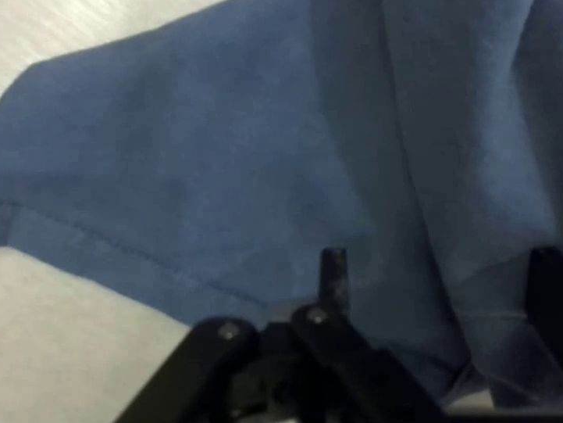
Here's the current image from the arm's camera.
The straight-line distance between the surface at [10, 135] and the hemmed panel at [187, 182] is 0.06 meters.
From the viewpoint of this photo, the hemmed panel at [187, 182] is 0.19 meters away.
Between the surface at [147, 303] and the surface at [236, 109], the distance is 0.07 meters.
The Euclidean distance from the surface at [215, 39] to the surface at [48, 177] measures 0.07 meters.
